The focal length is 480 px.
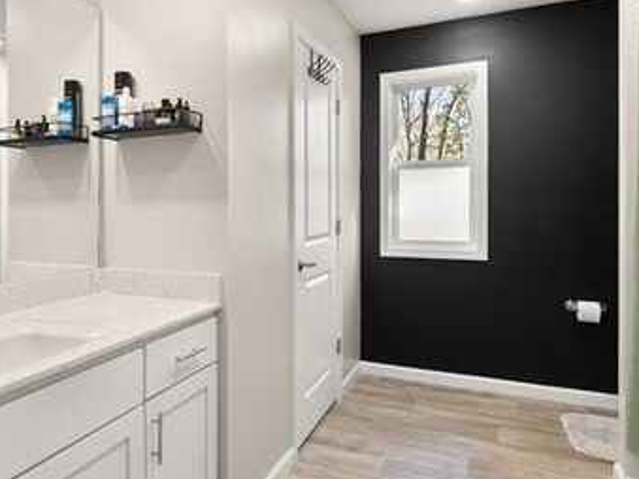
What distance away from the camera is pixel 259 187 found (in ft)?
6.65

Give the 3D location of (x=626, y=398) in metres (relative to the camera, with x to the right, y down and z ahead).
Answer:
(1.28, 0.66, 2.32)

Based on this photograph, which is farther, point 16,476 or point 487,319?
point 487,319

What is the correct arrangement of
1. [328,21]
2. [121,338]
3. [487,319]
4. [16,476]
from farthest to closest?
[487,319] → [328,21] → [121,338] → [16,476]

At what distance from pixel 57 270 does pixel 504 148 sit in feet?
9.34

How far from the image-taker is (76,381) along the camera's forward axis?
3.82 feet

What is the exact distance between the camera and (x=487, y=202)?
344 centimetres

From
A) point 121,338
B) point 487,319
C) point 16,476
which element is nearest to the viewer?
point 16,476

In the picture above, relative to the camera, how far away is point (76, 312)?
5.35 feet

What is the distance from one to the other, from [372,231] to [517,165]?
41.9 inches

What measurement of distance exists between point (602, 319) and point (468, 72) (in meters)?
1.77

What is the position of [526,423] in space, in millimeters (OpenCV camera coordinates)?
(1155, 1040, 3063)

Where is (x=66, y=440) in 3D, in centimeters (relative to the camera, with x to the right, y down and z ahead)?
(-63, 49, 115)

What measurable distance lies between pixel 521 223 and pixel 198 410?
251 centimetres

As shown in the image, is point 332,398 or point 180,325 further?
point 332,398

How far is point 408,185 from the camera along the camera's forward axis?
368 cm

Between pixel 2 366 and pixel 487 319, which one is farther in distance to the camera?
pixel 487 319

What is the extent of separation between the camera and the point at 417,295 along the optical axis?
3.63 meters

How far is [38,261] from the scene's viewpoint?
1.73 m

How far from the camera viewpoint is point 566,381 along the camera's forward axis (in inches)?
133

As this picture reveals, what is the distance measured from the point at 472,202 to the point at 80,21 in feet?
8.89

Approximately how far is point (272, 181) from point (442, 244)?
5.89ft

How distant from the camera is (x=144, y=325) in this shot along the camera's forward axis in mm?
1464
